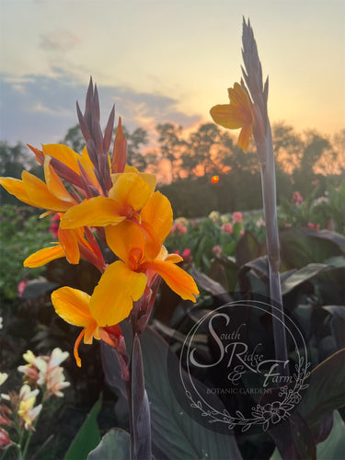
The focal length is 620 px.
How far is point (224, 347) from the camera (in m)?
1.108
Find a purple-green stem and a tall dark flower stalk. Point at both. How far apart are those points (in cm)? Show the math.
Purple-green stem: at (273, 252), depth ≈ 96.4 cm
Tall dark flower stalk: at (260, 130), depth ≈ 93.7 cm
Gap in the image plane ≈ 18.7 cm
Depth gap = 96.4 - 93.7 = 2.7 cm
Distance = √(gap in the image plane² + depth gap²) = √(18.7² + 2.7²) = 18.9 cm
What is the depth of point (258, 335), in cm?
110.1
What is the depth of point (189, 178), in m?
1.250
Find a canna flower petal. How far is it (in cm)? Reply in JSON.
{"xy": [111, 205], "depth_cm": 71.2}
